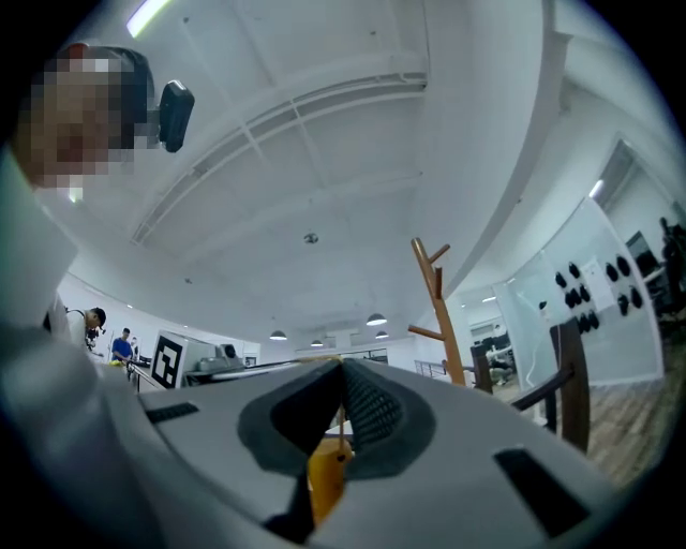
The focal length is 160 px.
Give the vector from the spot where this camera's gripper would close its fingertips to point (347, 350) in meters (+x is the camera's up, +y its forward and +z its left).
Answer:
(-3.171, 6.525, -0.177)

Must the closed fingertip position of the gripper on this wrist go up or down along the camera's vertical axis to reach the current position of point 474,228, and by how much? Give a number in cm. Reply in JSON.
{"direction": "up", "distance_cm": 48.6}

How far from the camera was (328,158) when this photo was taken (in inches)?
73.98

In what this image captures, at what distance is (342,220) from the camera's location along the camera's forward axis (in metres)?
2.785

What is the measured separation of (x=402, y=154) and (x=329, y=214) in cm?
146.4

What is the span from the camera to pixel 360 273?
167.91 inches

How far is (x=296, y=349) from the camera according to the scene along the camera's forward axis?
7297mm

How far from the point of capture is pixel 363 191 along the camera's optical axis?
2290 millimetres

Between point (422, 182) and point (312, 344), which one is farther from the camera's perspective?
point (312, 344)

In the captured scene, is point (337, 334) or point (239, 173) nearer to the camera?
point (239, 173)

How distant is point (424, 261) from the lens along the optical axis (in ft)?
1.471

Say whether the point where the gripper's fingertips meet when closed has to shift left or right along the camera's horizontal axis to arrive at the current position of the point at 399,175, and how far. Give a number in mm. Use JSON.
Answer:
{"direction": "right", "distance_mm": 817}

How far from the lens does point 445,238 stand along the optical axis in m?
1.874

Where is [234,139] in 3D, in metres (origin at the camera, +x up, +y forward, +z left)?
(1.557, 1.313, 1.257)

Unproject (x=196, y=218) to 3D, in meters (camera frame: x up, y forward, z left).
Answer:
(1.076, 2.313, 2.753)

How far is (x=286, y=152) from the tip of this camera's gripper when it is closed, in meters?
2.423

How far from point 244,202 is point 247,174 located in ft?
1.712

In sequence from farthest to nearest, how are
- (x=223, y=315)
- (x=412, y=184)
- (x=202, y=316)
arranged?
(x=223, y=315) → (x=202, y=316) → (x=412, y=184)

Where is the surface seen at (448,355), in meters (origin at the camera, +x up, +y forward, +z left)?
(-0.194, 0.330, -0.255)

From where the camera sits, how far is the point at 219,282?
409.0 centimetres

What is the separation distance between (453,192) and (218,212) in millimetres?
3515

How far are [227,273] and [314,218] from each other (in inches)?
117.78

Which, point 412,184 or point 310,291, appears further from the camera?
point 310,291

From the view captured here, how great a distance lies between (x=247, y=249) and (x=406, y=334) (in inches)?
258.42

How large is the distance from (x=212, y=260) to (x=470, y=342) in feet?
19.227

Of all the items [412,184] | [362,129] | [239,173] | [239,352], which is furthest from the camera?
[239,352]

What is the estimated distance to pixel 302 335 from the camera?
7.498 m
